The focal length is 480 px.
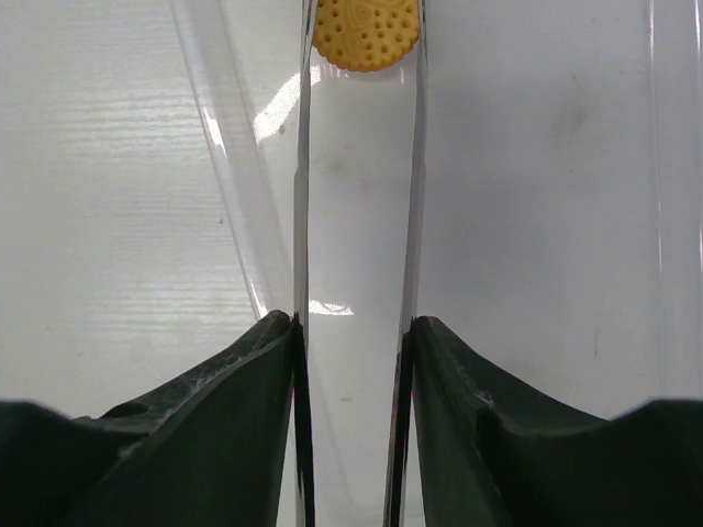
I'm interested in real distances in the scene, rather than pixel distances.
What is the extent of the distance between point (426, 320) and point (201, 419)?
0.255 ft

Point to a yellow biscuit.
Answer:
(367, 31)

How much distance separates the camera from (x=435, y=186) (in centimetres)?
25.0

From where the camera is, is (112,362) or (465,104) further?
(112,362)

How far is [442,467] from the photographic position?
0.094 meters

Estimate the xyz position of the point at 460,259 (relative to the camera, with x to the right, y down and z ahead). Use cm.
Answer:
(6.1, -0.2, 26.1)

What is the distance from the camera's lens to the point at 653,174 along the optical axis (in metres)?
0.249

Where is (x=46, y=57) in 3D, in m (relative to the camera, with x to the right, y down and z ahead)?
(-0.148, -0.100, 0.230)

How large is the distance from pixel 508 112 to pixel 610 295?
121 mm

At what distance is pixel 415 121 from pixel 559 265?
114mm

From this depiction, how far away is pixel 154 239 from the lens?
0.841ft

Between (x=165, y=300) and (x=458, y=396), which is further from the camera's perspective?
(x=165, y=300)

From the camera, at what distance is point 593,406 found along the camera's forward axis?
288 mm

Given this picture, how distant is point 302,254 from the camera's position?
0.851 ft

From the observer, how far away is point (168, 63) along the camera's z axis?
9.12 inches

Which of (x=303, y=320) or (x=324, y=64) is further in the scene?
(x=303, y=320)

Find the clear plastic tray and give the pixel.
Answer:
(229, 164)

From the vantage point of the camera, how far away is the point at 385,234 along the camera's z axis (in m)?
0.257

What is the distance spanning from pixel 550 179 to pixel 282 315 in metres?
0.181
